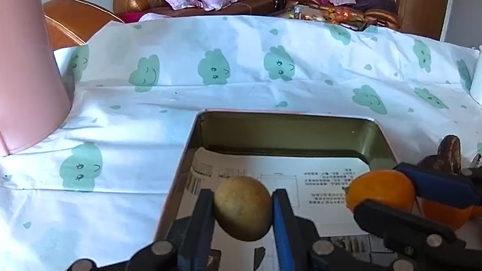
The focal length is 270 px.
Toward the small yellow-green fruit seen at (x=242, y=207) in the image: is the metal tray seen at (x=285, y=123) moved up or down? down
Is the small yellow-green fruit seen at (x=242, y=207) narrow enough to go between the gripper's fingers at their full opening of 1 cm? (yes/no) no
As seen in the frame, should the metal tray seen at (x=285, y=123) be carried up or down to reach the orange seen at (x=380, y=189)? down
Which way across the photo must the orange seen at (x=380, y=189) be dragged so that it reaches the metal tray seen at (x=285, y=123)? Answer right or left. left
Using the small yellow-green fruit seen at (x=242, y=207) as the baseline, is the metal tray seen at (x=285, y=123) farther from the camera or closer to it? farther
